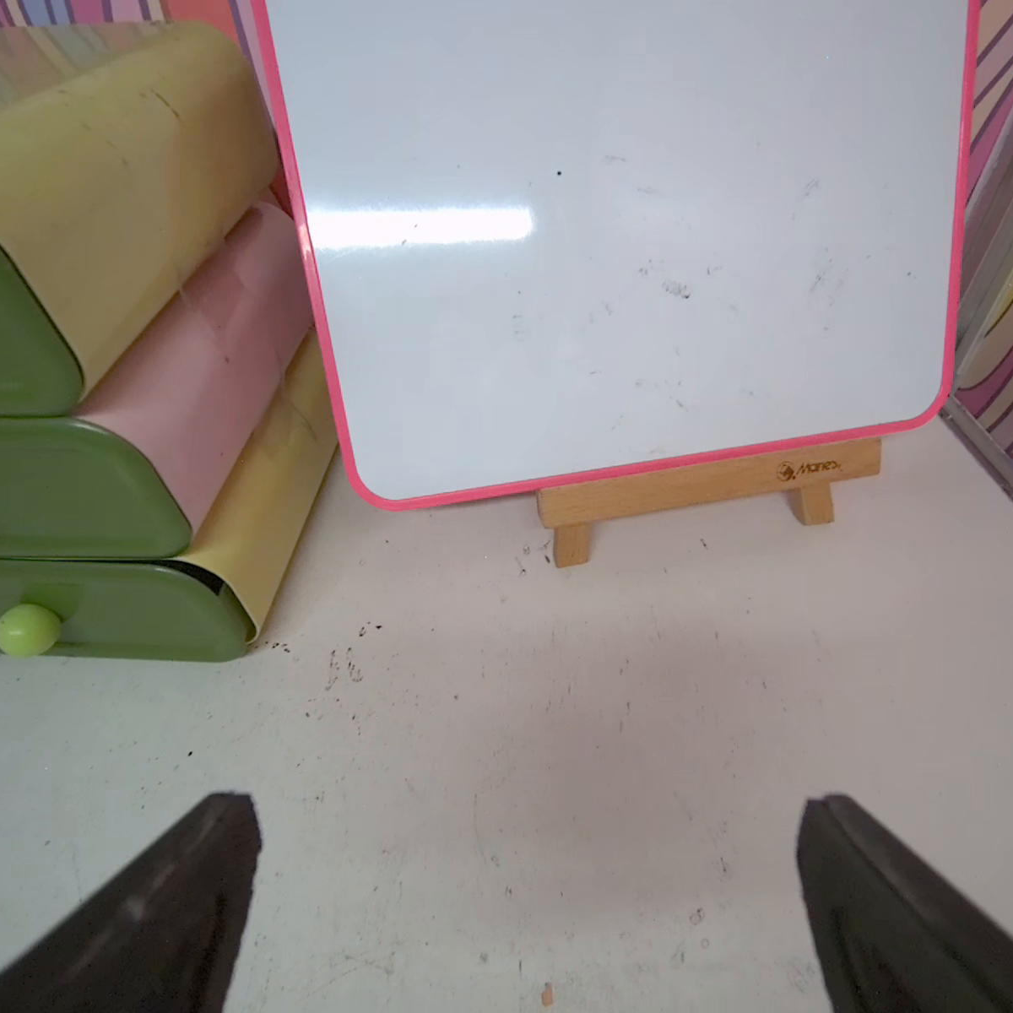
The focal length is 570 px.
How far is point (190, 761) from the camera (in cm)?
27.4
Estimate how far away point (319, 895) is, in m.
0.23
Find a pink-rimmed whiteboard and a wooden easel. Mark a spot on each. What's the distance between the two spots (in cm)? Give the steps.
Pink-rimmed whiteboard: at (624, 246), depth ≈ 29.2 cm
Wooden easel: at (711, 491), depth ≈ 31.1 cm
Difference in the image plane ≈ 12.7 cm
Depth difference = 31.1 − 29.2 = 1.9 cm
Distance = √(difference in the image plane² + depth difference²) = √(12.7² + 1.9²) = 12.8 cm
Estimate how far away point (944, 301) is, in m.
0.32
